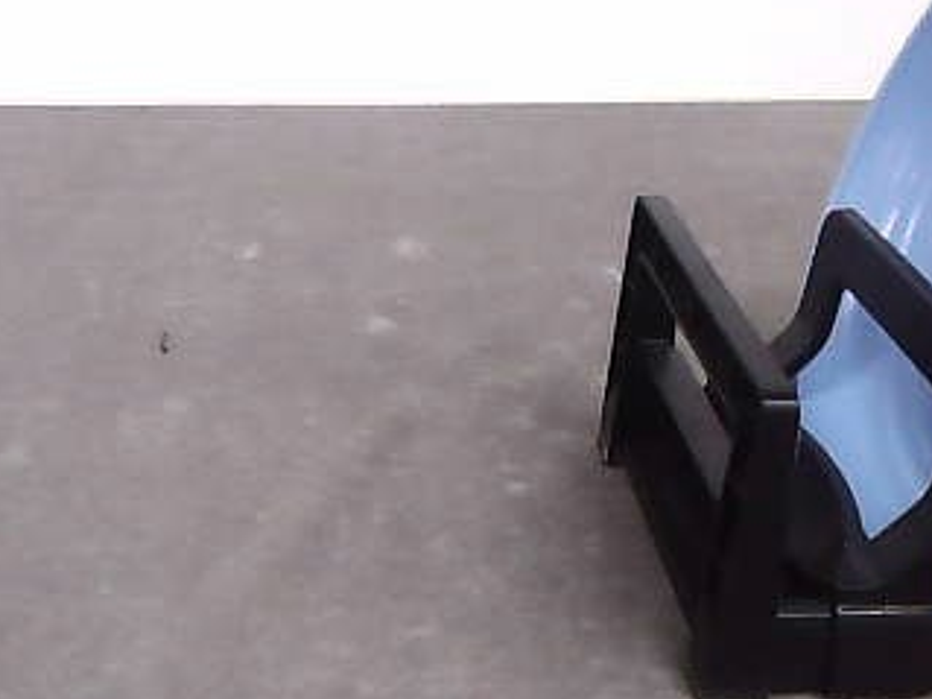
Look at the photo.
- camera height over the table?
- 0.204 m
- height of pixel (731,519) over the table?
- 0.046 m
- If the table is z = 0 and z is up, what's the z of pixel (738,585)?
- 0.031 m
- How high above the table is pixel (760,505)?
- 0.052 m
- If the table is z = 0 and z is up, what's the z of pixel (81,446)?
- 0.000 m
